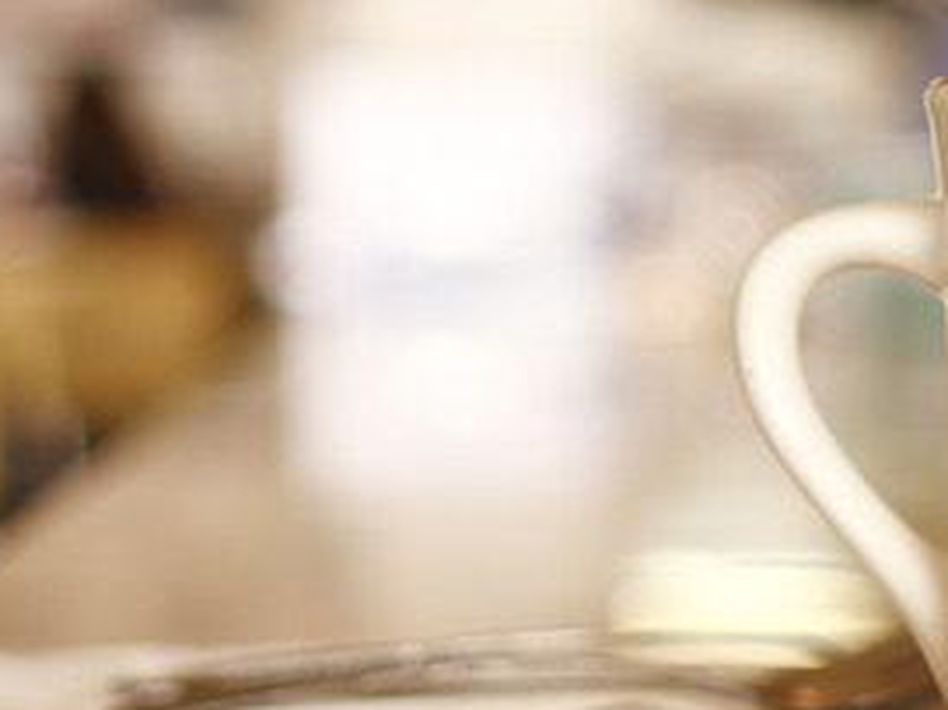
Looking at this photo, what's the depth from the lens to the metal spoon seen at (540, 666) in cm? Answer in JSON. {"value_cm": 60.5}
